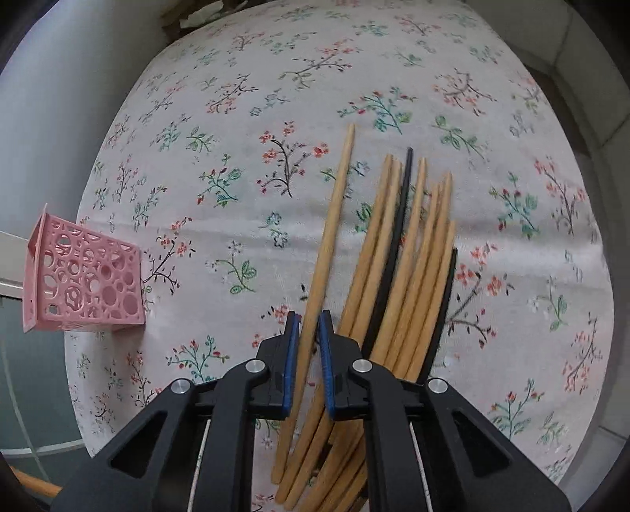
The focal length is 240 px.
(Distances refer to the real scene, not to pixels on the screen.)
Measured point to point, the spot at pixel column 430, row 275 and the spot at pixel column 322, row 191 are 77 millimeters apart.
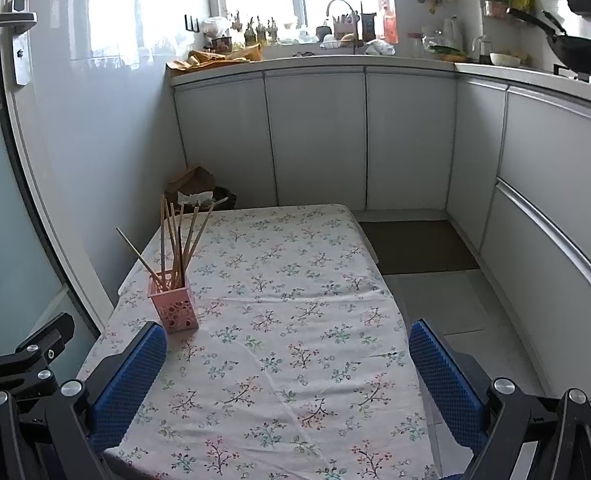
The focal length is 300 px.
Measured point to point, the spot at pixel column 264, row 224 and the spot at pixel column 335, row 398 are 554 millimeters apart.
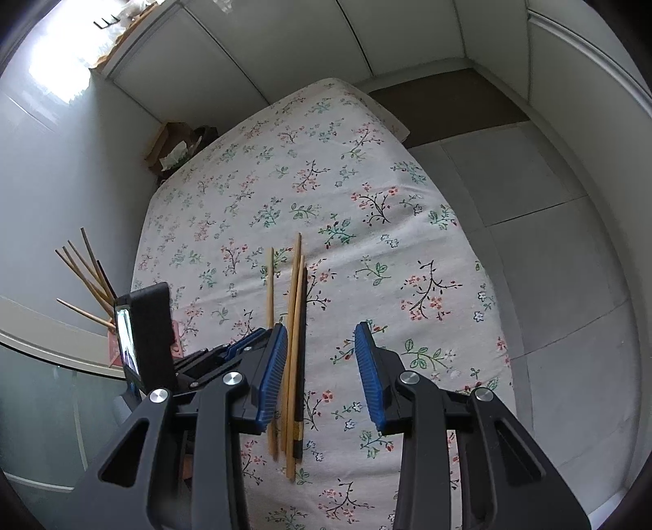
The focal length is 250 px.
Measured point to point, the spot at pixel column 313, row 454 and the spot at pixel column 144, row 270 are 480 millimeters apart.
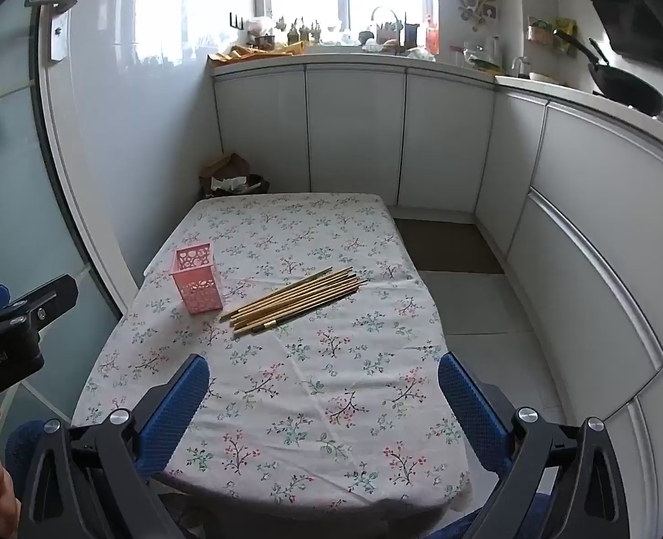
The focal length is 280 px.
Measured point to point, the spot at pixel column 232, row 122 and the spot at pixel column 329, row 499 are 1297 millimeters apart.
